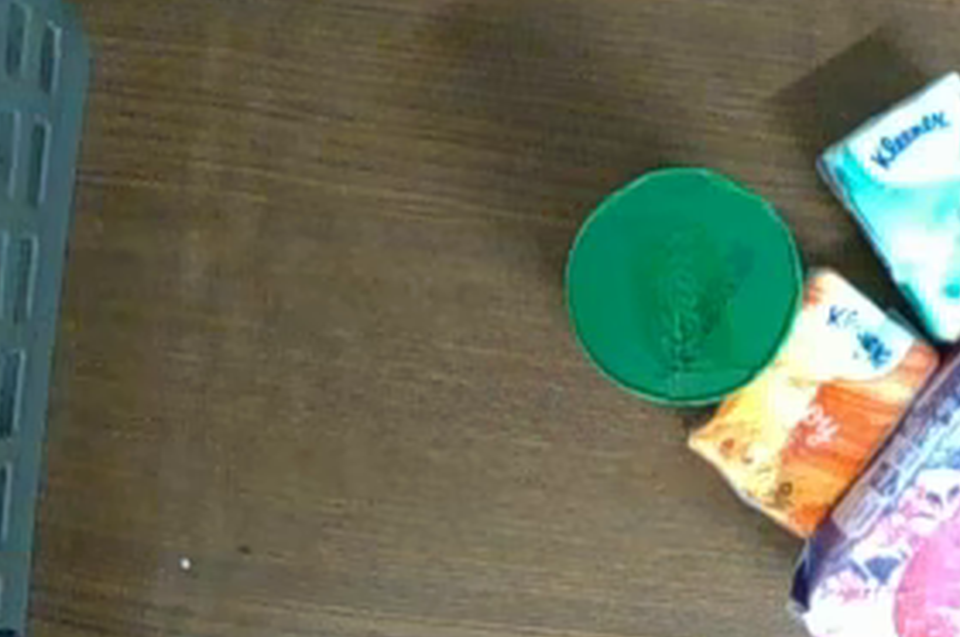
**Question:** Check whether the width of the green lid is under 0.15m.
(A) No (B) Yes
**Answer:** (B)

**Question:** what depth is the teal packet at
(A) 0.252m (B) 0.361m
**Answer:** (B)

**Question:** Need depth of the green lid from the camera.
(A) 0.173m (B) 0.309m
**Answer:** (B)

